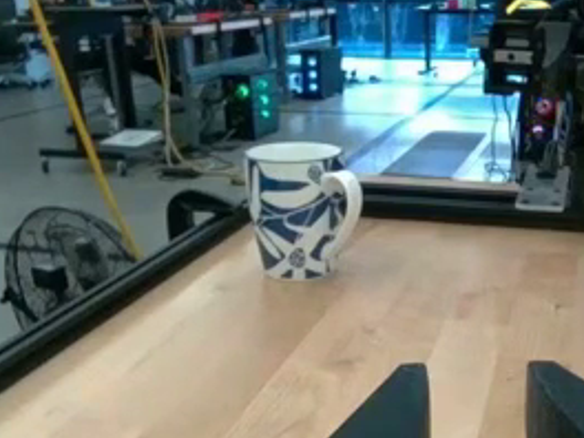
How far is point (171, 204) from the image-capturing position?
82.2cm

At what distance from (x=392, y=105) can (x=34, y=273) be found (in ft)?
10.359

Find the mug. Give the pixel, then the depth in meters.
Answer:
[299,206], 0.604 meters

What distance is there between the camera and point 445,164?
343.7 centimetres

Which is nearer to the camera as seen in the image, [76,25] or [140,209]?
[140,209]

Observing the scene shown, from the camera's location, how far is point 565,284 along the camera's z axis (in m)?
0.584

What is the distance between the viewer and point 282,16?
4.528m

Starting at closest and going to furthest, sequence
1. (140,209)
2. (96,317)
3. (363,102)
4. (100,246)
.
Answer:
(96,317), (100,246), (140,209), (363,102)

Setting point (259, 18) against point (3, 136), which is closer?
point (259, 18)

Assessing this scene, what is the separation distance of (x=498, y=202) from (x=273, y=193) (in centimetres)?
31.7

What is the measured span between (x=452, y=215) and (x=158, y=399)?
1.407ft

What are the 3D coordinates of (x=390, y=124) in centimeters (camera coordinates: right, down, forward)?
(58.4, -54.7, 418.9)

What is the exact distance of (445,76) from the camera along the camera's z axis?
15.815ft

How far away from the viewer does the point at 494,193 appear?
0.819 m

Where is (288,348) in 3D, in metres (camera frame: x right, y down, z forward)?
(-0.001, 0.092, 0.509)

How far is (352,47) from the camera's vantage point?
16.366 ft

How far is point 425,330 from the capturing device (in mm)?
520

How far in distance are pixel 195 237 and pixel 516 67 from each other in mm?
337
